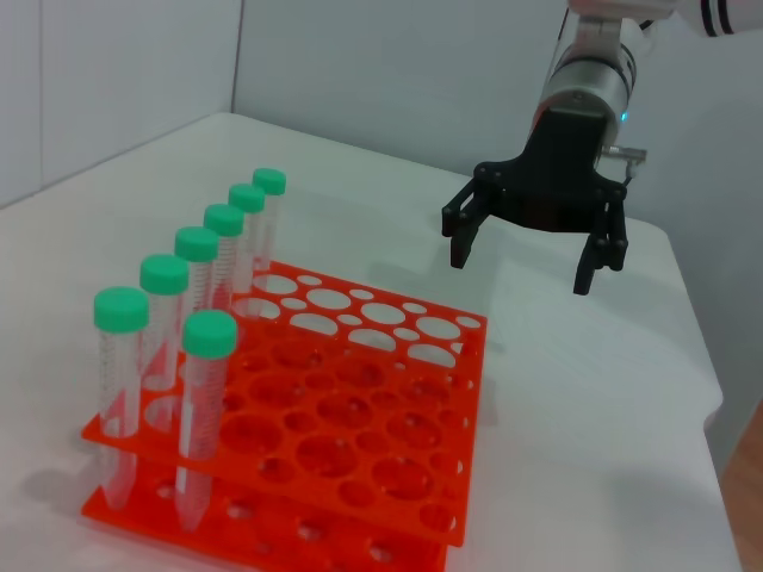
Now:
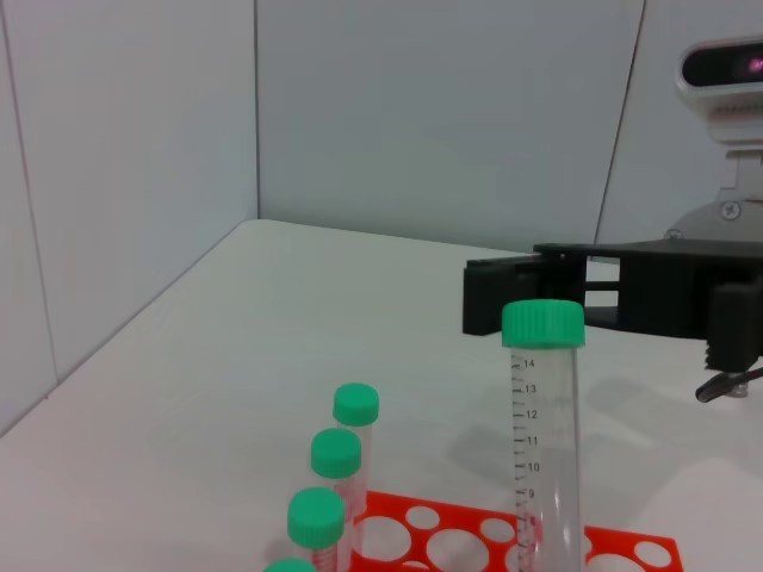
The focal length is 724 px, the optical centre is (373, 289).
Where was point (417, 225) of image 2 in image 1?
[369, 139]
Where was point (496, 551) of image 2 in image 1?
[357, 302]
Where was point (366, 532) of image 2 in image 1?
[268, 281]
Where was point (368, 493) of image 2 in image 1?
[272, 262]
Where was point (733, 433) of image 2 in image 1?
[578, 303]
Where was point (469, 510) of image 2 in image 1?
[344, 282]
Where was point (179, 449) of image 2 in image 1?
[136, 243]
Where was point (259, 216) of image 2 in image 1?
[231, 110]
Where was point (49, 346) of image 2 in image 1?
[40, 154]
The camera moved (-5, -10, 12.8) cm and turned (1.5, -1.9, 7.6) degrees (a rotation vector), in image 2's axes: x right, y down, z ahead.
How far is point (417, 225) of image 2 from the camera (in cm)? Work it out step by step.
In image 1: (369, 139)
Lens distortion: small
Corrected for the turn = (369, 139) rotated by (-1.5, 1.9, -7.6) degrees = (374, 159)
Shift in y = 159 - 225 = -66 px
Pixels from centre = 159 - 289 = -130 px
Depth = (focal length * move down - pixels from centre * move ahead) / shift = (724 * (-10) - (-130) * 12.8) / (-66) = (-7240 - (-1664)) / (-66) = -5576 / (-66) = 84.5 cm
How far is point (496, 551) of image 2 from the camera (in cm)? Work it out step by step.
In image 1: (357, 302)
Lens distortion: small
Corrected for the turn = (357, 302) rotated by (-1.5, 1.9, -7.6) degrees = (384, 321)
Shift in y = 321 - 551 = -230 px
Pixels from centre = 321 - 289 = 32 px
Depth = (focal length * move down - pixels from centre * move ahead) / shift = (724 * (-10) - 32 * 12.8) / (-230) = (-7240 - 409.6) / (-230) = -7649.6 / (-230) = 33.3 cm
